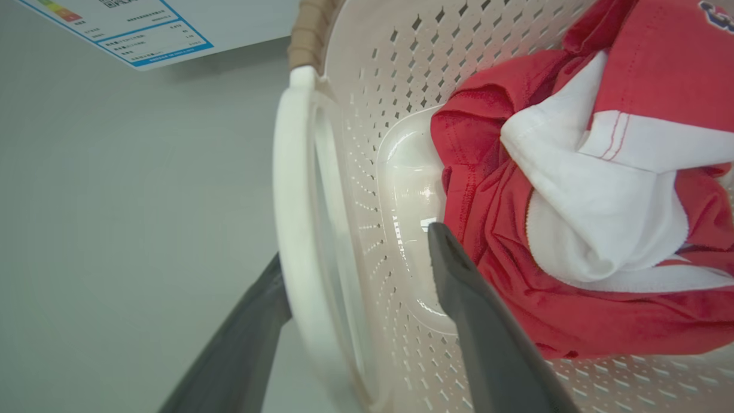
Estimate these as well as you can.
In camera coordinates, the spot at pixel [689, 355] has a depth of 14.8 cm.
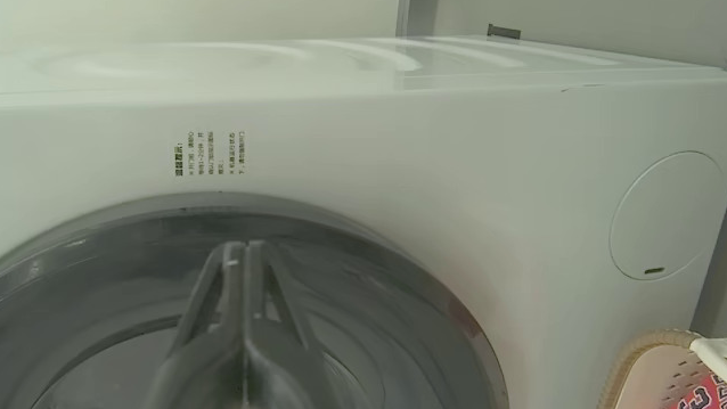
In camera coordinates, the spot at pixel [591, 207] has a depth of 47.3 cm.
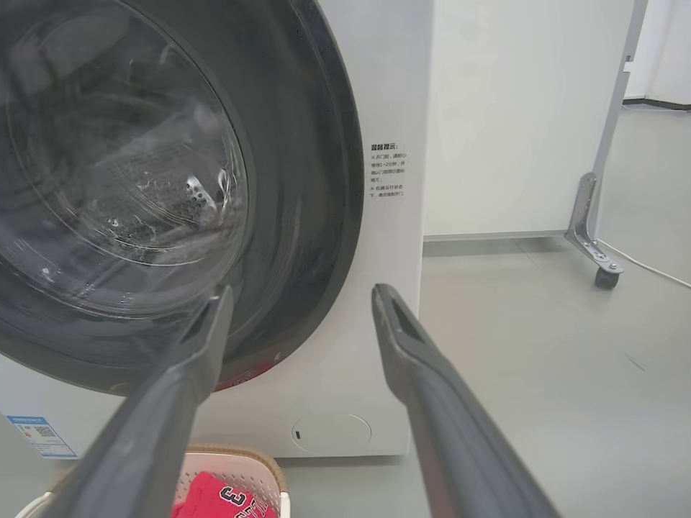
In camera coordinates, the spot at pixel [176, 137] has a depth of 32.1 cm.
